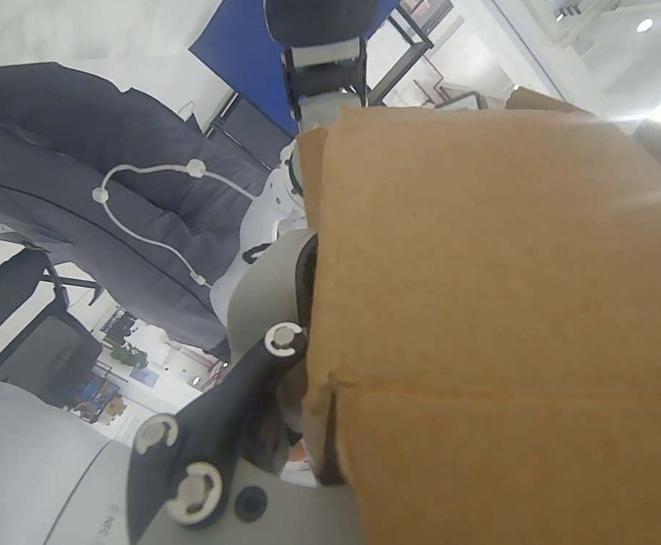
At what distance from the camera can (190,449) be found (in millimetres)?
67

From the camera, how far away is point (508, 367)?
6.3 cm

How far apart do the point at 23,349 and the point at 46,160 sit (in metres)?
1.17

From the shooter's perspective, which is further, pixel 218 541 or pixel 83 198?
pixel 83 198

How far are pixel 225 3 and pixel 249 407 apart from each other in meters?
0.58

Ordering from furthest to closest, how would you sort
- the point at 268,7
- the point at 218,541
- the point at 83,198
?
the point at 83,198 → the point at 268,7 → the point at 218,541

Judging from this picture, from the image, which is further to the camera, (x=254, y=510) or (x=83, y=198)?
(x=83, y=198)

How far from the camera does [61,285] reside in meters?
1.42

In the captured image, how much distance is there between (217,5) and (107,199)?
43.3cm

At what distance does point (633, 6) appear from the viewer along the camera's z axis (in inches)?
164.84

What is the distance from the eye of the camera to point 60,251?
705mm

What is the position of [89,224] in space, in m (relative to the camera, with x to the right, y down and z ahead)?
(-0.480, -0.094, 0.675)

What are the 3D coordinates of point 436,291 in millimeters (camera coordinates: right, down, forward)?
(22, 4, 73)

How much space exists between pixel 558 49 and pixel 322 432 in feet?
21.32

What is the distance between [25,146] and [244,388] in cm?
85.1

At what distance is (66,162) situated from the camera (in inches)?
26.15

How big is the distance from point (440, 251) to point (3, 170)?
33.73 inches

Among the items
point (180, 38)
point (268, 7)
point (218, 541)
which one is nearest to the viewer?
point (218, 541)

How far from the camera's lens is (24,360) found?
4.598 feet

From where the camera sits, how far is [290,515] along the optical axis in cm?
5.9

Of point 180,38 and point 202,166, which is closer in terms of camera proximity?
point 180,38

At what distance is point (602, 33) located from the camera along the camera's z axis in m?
4.79

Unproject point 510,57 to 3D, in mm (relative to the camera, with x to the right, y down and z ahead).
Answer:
(2622, -3141, 4889)
